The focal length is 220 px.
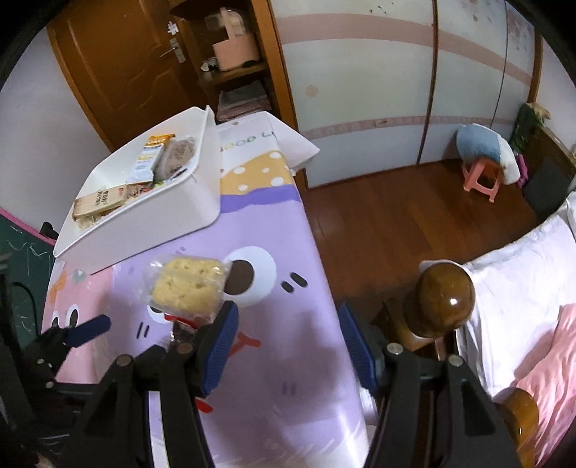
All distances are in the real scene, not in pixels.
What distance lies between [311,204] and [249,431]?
3.594 ft

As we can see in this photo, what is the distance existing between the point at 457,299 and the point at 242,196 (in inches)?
13.36

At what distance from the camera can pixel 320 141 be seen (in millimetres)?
947

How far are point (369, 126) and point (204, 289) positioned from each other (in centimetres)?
106.8

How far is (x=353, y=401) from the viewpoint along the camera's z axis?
0.143m

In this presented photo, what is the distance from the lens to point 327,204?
3.713 ft

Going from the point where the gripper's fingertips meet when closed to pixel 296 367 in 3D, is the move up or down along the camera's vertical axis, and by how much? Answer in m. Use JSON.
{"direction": "down", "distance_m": 0.064}

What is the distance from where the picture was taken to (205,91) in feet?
3.510

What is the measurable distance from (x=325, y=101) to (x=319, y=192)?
1.694ft

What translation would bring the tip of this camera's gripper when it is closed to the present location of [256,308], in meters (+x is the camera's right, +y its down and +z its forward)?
(-0.031, 0.020, 0.071)

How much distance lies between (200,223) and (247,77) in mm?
1266

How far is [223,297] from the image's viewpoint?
21.3cm

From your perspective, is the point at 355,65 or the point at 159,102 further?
the point at 159,102

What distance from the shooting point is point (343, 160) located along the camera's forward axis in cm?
106.6

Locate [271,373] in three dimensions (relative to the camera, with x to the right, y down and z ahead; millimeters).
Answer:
(-15, 107, 167)

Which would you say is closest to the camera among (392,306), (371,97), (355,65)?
(392,306)

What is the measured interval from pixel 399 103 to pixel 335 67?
0.389 m

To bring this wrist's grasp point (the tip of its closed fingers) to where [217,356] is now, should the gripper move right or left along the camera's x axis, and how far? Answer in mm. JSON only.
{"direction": "left", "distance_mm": 31}

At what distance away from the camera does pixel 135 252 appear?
0.263 meters

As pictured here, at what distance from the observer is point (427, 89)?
72.0cm

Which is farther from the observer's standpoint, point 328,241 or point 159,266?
point 328,241

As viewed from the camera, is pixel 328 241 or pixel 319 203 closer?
pixel 328 241

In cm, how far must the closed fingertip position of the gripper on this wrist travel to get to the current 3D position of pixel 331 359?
7.5

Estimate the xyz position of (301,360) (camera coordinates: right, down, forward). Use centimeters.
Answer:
(1.1, 9.5, 16.9)

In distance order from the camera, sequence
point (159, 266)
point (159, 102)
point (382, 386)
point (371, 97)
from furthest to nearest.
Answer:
1. point (159, 102)
2. point (371, 97)
3. point (159, 266)
4. point (382, 386)

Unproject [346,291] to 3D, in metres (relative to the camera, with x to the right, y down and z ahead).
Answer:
(0.239, 0.180, 0.881)

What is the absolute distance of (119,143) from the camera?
1135 mm
